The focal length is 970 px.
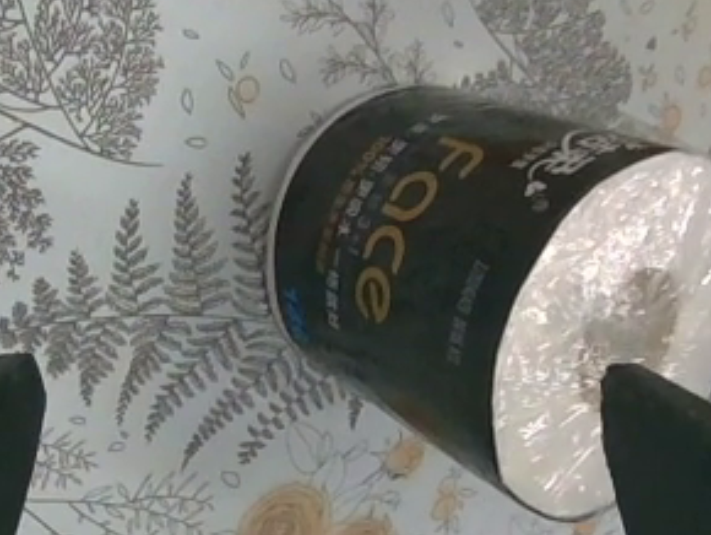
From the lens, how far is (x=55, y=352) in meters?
0.266

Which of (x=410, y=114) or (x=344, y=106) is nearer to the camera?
(x=410, y=114)

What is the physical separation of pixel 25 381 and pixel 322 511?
0.221 meters

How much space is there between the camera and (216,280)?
0.954ft

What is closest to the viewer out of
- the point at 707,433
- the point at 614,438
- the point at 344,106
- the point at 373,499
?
the point at 707,433

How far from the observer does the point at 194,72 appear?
0.264 meters

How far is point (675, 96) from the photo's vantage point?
39.5cm

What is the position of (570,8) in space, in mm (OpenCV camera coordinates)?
(76, -92, 342)

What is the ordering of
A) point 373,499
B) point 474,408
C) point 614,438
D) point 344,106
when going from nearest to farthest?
1. point 614,438
2. point 474,408
3. point 344,106
4. point 373,499

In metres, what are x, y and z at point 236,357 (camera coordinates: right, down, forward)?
(-0.038, 0.028, 0.304)

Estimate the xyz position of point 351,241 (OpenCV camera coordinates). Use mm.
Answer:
(-1, -7, 261)

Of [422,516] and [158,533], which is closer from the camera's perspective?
[158,533]

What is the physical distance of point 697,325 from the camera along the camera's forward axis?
26.4cm

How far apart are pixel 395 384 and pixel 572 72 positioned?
0.520ft

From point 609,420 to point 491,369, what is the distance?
0.239 feet

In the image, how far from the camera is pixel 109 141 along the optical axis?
25.6 cm

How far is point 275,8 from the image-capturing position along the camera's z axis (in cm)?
27.3

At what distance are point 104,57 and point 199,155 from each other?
0.132 feet

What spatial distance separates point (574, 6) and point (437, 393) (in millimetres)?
174

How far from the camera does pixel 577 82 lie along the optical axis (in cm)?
35.7

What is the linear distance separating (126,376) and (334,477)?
9.9cm

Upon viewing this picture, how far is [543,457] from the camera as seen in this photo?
0.783ft

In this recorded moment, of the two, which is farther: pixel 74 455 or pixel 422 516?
pixel 422 516
